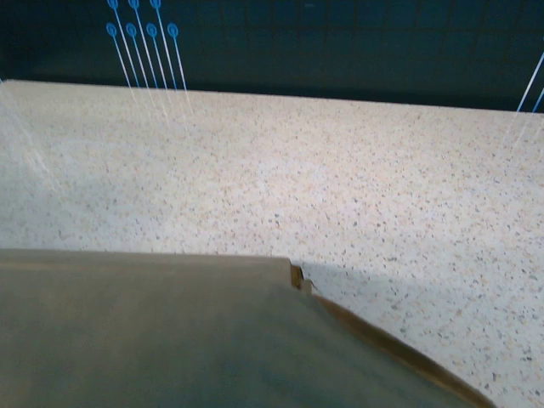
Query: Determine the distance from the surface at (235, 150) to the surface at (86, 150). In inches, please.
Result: It's about 7.6 in.
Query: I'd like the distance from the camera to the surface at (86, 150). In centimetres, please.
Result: Around 41.9 cm.
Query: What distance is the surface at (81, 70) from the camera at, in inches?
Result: Around 23.4 in.
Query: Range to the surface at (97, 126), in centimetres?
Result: Approximately 46.9 cm.
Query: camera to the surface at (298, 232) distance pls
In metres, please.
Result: Approximately 0.295 m.
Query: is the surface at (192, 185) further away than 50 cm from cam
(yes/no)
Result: no
